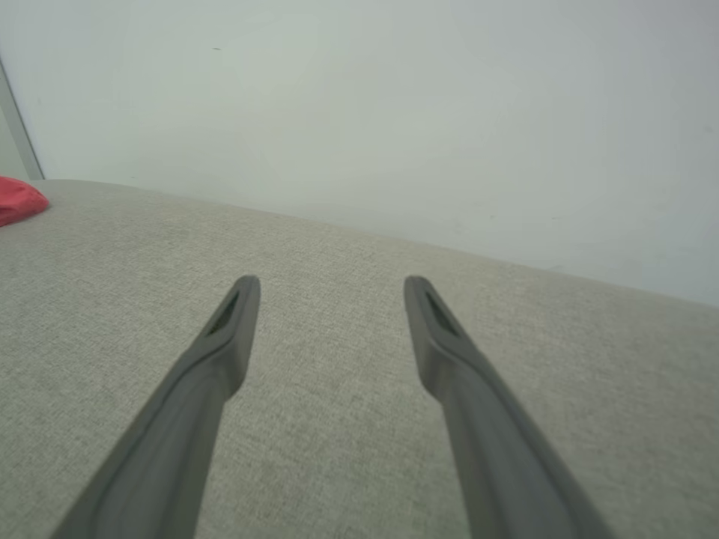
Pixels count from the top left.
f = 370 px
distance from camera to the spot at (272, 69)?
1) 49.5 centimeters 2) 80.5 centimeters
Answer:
1
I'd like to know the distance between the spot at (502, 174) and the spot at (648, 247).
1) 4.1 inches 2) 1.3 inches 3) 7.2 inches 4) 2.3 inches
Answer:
3
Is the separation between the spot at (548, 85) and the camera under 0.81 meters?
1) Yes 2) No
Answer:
1
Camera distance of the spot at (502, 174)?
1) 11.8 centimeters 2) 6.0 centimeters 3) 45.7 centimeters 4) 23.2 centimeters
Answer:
3
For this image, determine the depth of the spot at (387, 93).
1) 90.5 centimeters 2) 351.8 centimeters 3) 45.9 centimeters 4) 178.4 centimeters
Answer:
3
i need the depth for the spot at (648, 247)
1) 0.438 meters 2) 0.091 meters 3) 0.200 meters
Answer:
1
